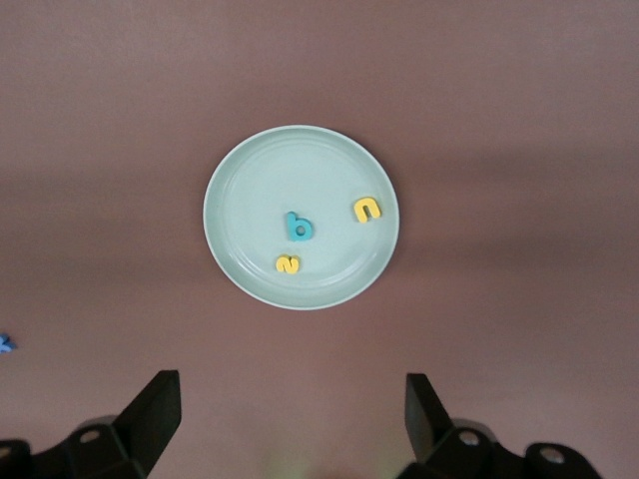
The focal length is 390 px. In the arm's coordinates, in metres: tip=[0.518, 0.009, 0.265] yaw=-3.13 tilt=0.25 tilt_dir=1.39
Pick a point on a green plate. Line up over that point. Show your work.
Green plate: pixel (290, 177)
Spot straight below the gripper: (320, 210)
Offset right in the picture ≈ -0.031 m
Offset up in the picture ≈ 0.035 m
Picture right, in the arm's axes = (cos(yaw), sin(yaw)) = (cos(-3.13), sin(-3.13)) = (-1.000, -0.012)
Picture up, in the arm's axes = (-sin(yaw), cos(yaw)) = (0.012, -1.000)
Move = offset right * picture right + offset up * picture up = -0.031 * (-1.000, -0.012) + 0.035 * (0.012, -1.000) = (0.031, -0.035) m
Goal = tip + move = (0.518, 0.009) + (0.031, -0.035) = (0.549, -0.026) m
Length of the move = sqrt(0.031^2 + (-0.035)^2) = 0.047 m
Already lined up (within 0.02 m)? 0.047 >= 0.02, so no
